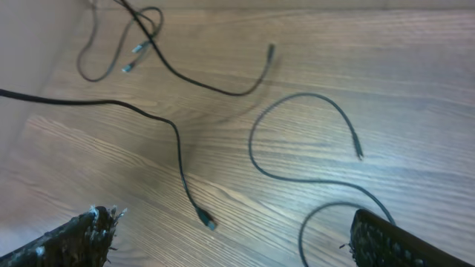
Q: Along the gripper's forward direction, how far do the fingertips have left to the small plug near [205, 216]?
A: 0.245 metres.
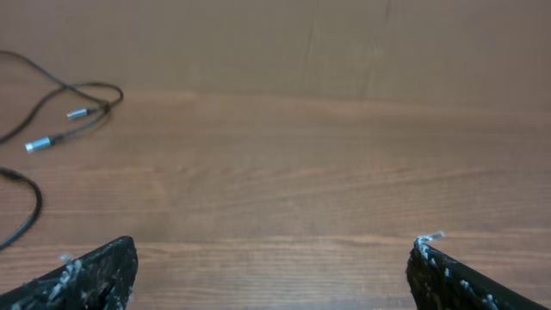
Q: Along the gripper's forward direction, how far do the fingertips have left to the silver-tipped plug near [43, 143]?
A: 0.277 metres.
